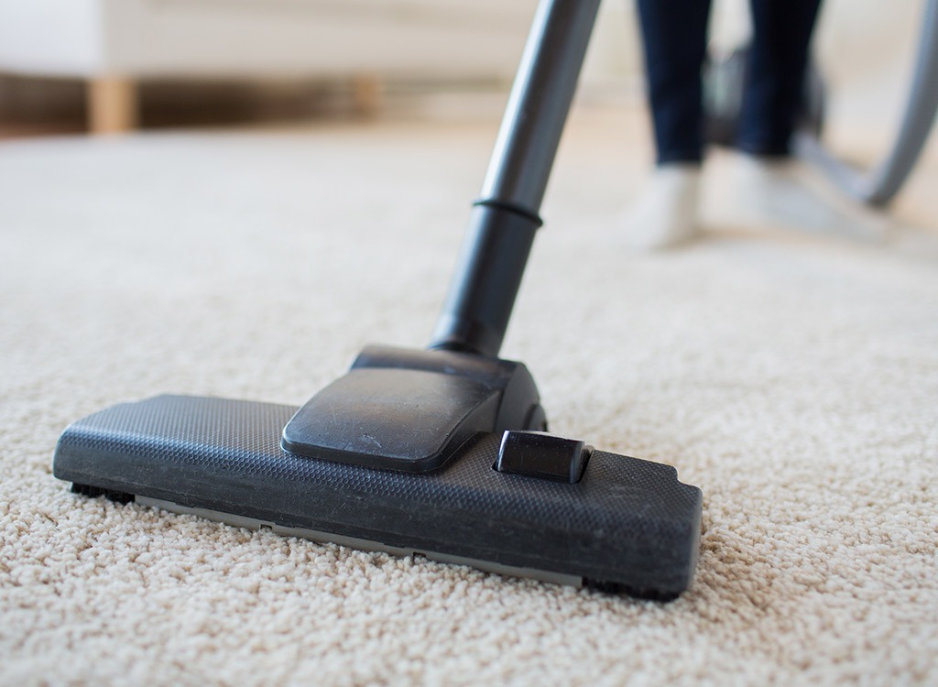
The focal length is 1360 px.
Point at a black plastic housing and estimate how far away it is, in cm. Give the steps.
Location: (396, 504)
Opposite edges: (63, 438), (696, 546)
Apparent size = sqrt((696 - 63)^2 + (546 - 438)^2) = 642 px
Real size ≈ 26.5 cm
Depth = focal length * real size / apparent size = 1360 * 26.5 / 642 = 56.1 cm
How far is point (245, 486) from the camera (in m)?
0.571
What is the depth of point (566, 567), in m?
0.552
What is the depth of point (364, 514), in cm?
56.3
